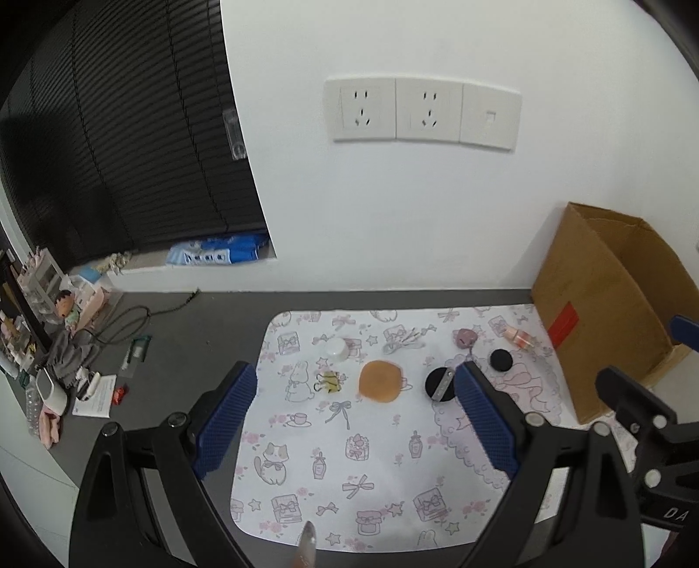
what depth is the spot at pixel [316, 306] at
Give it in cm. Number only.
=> 48.5
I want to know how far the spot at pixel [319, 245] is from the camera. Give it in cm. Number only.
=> 43.3
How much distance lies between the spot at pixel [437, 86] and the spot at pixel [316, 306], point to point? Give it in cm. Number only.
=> 40.2
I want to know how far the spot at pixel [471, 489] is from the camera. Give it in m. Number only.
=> 0.251
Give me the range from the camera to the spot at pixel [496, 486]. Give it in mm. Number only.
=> 247
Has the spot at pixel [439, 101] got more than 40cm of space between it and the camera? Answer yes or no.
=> No.
